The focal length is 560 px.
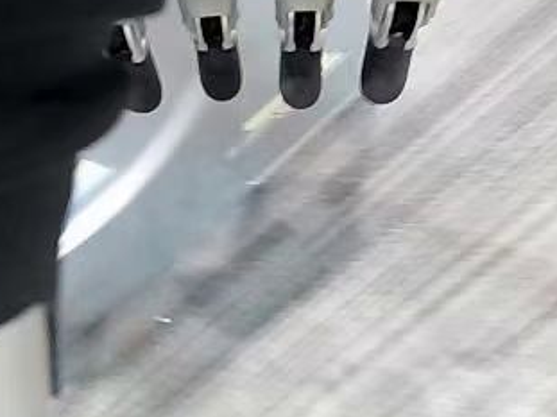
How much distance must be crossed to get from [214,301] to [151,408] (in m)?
0.125

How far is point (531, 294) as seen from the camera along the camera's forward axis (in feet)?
1.661

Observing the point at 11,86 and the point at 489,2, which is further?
the point at 489,2

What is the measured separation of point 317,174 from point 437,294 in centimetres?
15.9

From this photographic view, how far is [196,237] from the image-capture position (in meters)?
0.559

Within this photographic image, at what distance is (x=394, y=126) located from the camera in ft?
1.800

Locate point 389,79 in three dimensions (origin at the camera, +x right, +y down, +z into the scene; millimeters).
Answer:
(35, -41, 178)

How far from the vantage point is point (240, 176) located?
20.10 inches

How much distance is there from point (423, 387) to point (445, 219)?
0.154 meters

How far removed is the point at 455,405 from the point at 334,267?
0.528ft

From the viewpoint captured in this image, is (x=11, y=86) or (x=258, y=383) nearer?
(x=11, y=86)

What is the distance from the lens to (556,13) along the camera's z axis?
531 mm

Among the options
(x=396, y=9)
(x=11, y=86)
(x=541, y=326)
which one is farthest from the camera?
(x=541, y=326)

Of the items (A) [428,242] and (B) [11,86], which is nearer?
(B) [11,86]

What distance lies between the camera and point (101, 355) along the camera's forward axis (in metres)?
0.586

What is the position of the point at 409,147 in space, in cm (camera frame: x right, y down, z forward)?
(12.5, -5.9, 54.3)

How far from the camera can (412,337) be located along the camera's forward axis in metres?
0.522

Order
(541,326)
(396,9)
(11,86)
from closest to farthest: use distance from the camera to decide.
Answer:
(11,86), (396,9), (541,326)

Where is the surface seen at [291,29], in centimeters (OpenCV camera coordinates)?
(0.4, -5.4, 16.8)

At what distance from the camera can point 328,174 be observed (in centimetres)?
55.6

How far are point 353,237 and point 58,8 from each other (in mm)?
502

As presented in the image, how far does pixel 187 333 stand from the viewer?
56.9 cm

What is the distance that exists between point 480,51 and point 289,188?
22.4cm
